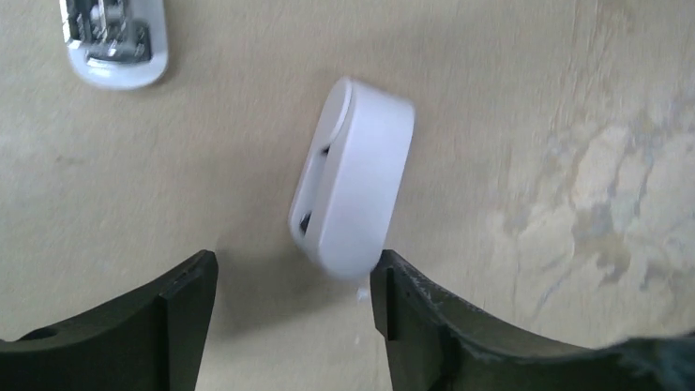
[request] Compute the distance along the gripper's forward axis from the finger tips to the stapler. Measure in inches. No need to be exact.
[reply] About 1 inch.
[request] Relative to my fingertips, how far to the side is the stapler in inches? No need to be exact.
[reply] Left 2 inches.
